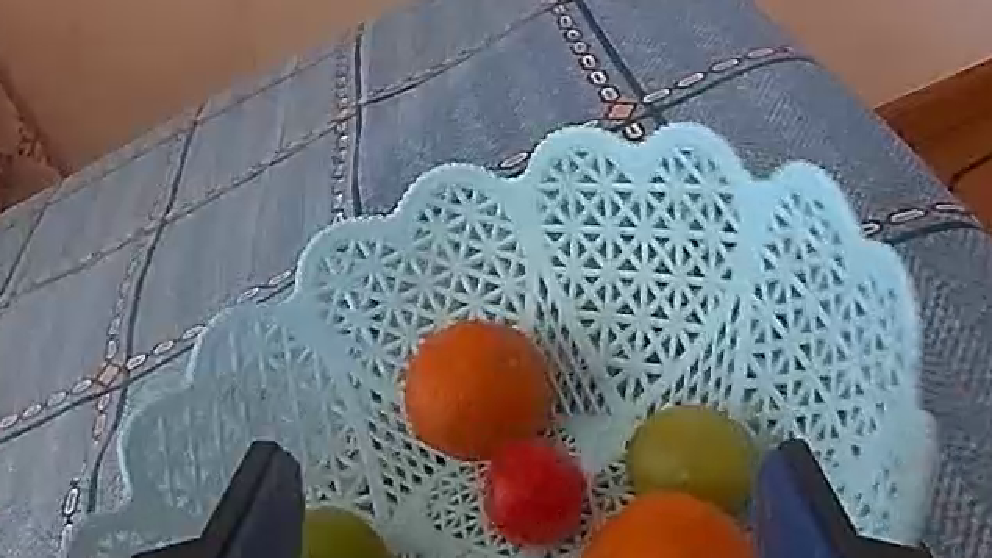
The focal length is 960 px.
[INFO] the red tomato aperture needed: 0.024 m
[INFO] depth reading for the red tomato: 0.220 m
